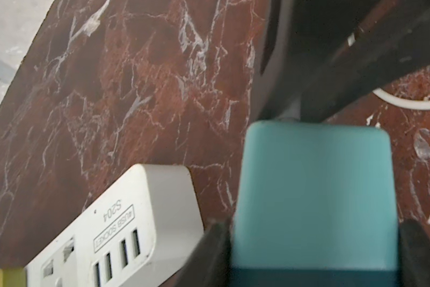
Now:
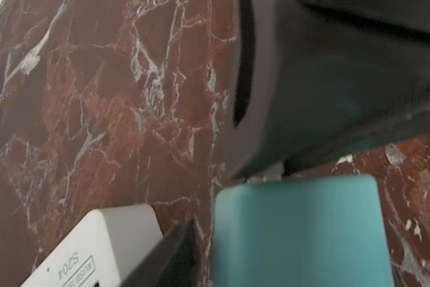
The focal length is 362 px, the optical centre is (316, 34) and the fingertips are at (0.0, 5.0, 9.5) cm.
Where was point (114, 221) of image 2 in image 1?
[153, 177]
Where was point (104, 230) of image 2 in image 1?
[145, 184]
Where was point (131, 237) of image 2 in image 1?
[168, 194]
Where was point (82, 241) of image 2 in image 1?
[125, 190]
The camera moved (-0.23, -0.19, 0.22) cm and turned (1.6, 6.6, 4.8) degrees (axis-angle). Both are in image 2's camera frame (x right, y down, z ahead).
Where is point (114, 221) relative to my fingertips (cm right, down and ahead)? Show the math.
In image 1: (153, 177)
Lens distortion: small
With the camera's turn undone = (153, 177) rotated by (-1.6, -6.6, -4.8) degrees = (112, 214)
Disparity in y = 214 − 221 = -7 px, too small to triangulate
Estimated depth ≈ 17.9 cm
Right of the camera ≈ -10.0 cm
Down from the camera ≈ 8.7 cm
Offset = (right, down, depth) − fingertips = (-10.0, 8.7, 17.9) − (0.0, 5.0, 9.5) = (-10.0, 3.7, 8.4) cm
Would the fingertips close on that exact spot? no
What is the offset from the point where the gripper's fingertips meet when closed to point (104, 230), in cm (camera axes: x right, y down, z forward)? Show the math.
In image 1: (145, 184)
Lens distortion: small
With the camera's turn undone = (145, 184) rotated by (-1.6, -6.6, -4.8) degrees = (103, 223)
Disparity in y = 223 − 230 = -7 px, too small to triangulate
Estimated depth ≈ 17.4 cm
Right of the camera ≈ -10.2 cm
Down from the camera ≈ 8.9 cm
Offset = (right, down, depth) − fingertips = (-10.2, 8.9, 17.4) − (0.0, 5.0, 9.5) = (-10.2, 3.9, 7.9) cm
Would the fingertips close on that exact spot? no
